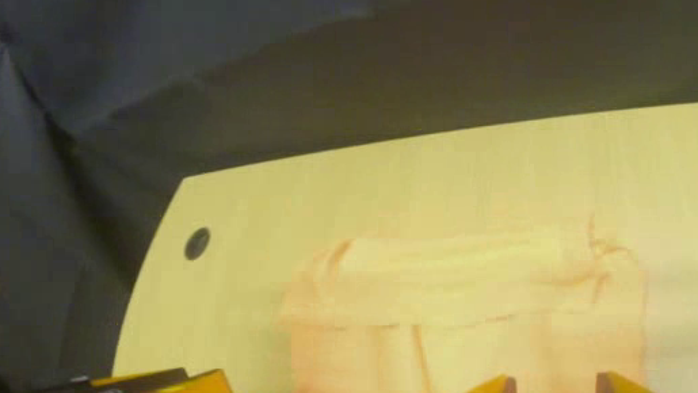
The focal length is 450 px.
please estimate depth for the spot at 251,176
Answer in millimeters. I'd say 654 millimeters.
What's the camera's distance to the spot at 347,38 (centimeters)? Its depth is about 43.2 centimeters.
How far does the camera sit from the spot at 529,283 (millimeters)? About 319 millimeters.
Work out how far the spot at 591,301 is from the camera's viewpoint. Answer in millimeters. 282 millimeters from the camera.
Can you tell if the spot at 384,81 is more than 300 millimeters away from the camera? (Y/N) Y
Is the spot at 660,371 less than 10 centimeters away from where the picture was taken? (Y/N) N
